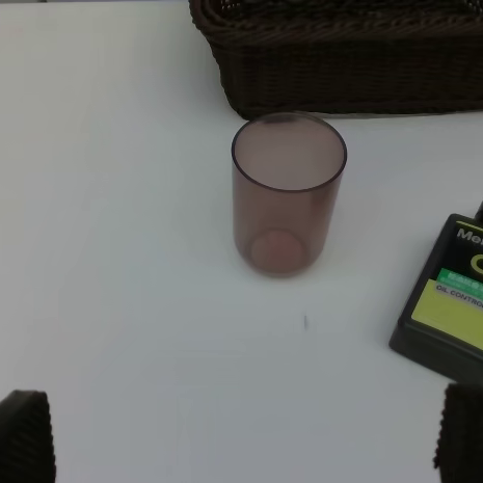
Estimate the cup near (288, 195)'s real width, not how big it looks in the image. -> It's about 6.4 centimeters across.
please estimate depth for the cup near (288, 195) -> About 36.7 centimeters.
